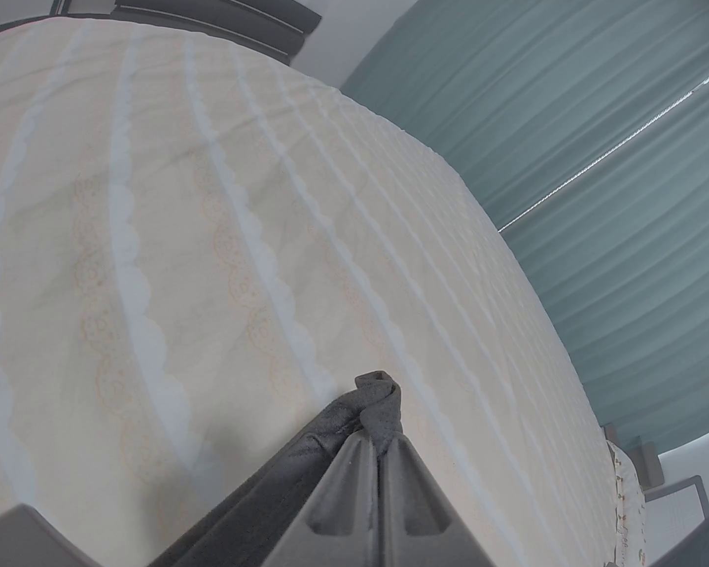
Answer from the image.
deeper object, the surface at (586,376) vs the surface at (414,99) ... the surface at (414,99)
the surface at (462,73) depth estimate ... 1218 mm
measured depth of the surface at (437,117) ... 1382 mm
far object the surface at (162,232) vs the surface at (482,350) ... the surface at (482,350)
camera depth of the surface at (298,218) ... 204 mm
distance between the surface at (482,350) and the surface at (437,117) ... 1600 mm
